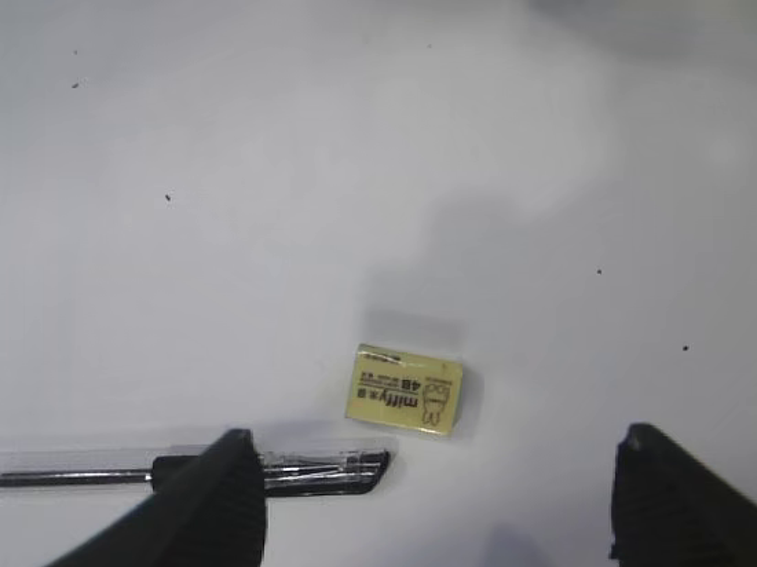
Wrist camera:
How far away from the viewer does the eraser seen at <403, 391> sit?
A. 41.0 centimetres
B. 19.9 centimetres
B
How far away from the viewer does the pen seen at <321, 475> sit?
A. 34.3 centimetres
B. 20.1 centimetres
B
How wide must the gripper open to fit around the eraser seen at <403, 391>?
2.2 centimetres
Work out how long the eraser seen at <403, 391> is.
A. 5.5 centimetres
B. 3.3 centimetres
B
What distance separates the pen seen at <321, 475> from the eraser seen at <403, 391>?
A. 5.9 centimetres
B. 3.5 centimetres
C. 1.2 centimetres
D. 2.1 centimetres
B
